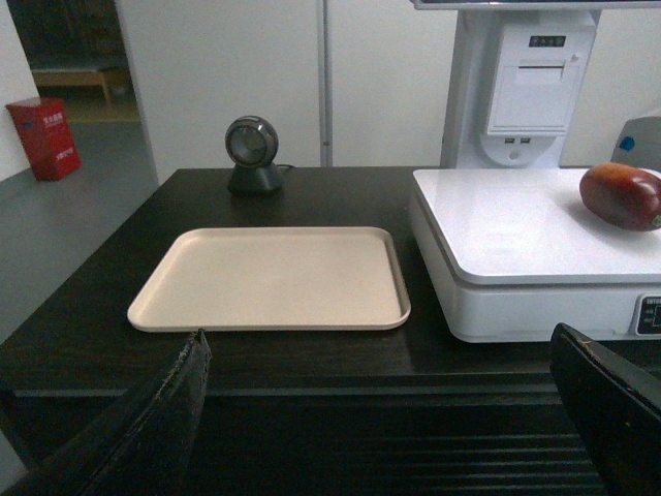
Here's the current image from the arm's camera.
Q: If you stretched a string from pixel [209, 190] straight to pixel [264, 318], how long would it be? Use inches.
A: I'd say 15.9 inches.
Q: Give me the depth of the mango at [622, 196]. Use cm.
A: Close to 40.3 centimetres.
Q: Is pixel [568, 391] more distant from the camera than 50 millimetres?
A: yes
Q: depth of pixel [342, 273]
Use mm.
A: Approximately 514 millimetres.
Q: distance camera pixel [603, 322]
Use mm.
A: 371 millimetres.
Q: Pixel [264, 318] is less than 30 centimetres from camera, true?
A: no
